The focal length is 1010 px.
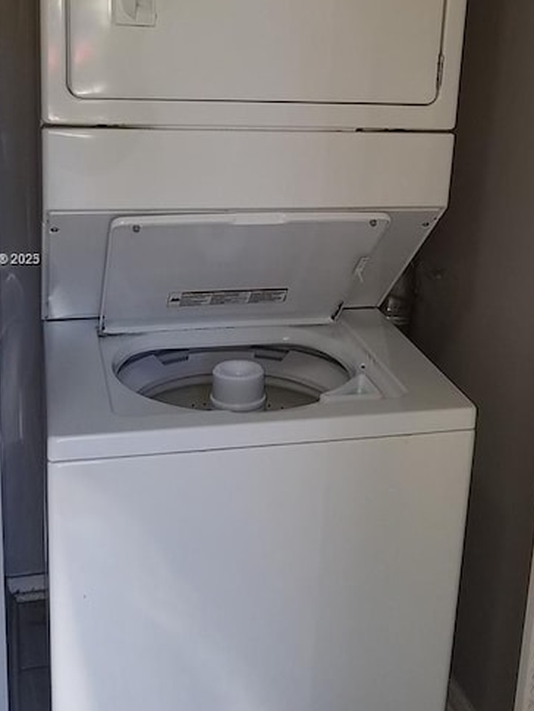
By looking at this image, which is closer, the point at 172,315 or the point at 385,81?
the point at 385,81

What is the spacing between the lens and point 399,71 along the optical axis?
167cm

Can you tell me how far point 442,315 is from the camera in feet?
7.29

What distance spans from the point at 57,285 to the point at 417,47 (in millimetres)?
788

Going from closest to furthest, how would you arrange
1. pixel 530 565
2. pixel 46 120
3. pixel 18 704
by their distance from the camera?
pixel 46 120, pixel 530 565, pixel 18 704

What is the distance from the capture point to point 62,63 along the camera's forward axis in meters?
1.55

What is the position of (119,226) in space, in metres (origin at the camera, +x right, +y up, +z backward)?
(-0.25, 0.22, -1.72)

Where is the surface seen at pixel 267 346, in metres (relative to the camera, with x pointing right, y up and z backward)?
(0.00, 0.02, -2.05)

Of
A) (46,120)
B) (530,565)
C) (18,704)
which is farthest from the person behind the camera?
(18,704)

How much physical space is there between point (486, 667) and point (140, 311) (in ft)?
3.34

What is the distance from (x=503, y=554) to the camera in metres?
2.02

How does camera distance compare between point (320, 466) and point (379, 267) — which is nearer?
point (320, 466)

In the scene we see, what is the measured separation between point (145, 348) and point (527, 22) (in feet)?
3.08

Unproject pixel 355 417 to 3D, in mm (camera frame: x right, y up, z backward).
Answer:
(147, -100, -1677)

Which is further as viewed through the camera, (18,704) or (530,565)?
(18,704)

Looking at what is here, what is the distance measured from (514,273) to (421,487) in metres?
0.46

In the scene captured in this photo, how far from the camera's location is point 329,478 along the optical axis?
169 cm

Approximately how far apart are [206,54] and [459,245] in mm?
770

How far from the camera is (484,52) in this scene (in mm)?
1959

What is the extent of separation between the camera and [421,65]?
5.50ft

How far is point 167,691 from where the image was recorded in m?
1.76

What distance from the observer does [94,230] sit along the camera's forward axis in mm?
1728

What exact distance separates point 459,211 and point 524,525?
2.15 ft
